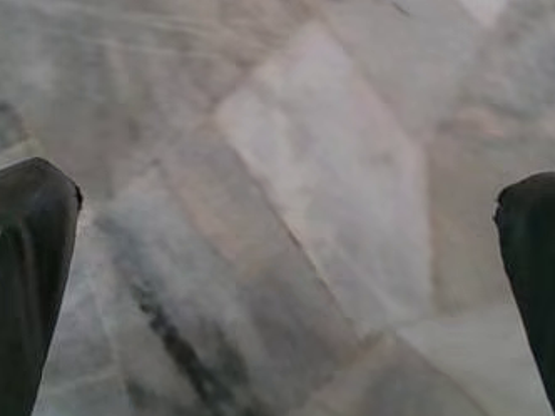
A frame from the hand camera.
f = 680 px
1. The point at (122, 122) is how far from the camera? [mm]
686 mm
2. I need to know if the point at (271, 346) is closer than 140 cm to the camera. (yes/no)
Yes
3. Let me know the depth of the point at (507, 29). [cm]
68.8 cm
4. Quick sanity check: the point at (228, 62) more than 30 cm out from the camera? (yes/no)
Yes
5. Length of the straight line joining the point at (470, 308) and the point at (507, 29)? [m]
0.282 m
